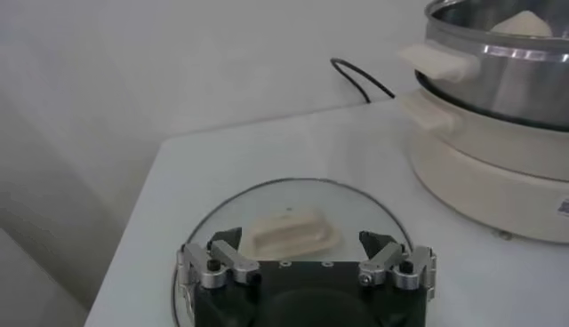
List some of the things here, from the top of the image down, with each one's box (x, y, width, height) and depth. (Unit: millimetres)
1. white electric cooker: [399, 0, 170, 243]; 280 mm
2. stainless steel steamer pot: [409, 0, 160, 132]; 250 mm
3. black power cord: [330, 58, 66, 46]; 518 mm

